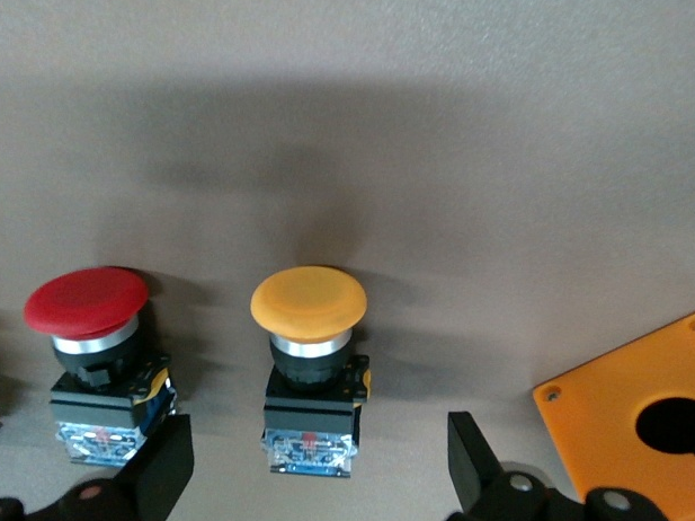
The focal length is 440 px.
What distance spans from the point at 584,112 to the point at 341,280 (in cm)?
9.4

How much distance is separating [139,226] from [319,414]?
0.314 ft

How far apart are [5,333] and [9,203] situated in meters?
0.063

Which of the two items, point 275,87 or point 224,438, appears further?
point 224,438

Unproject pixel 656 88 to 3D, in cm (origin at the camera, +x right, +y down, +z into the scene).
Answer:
(9.2, -5.1, 12.9)

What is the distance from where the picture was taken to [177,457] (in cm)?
13.7

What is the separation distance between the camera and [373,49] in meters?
0.131

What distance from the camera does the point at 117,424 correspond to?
0.164m

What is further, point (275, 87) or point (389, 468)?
point (389, 468)

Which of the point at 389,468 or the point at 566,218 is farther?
the point at 389,468

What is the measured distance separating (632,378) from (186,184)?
17.3 centimetres

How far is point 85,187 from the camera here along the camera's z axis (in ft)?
0.513

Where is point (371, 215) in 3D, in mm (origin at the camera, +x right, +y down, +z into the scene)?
(8, -16, 153)

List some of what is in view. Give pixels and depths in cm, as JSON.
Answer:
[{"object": "red button", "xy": [87, 311], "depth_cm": 14.5}, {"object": "yellow button", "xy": [309, 317], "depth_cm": 13.7}]

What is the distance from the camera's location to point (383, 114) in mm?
138

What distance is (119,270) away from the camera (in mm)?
166

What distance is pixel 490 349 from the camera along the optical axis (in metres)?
0.172

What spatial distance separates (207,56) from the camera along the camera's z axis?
135 millimetres
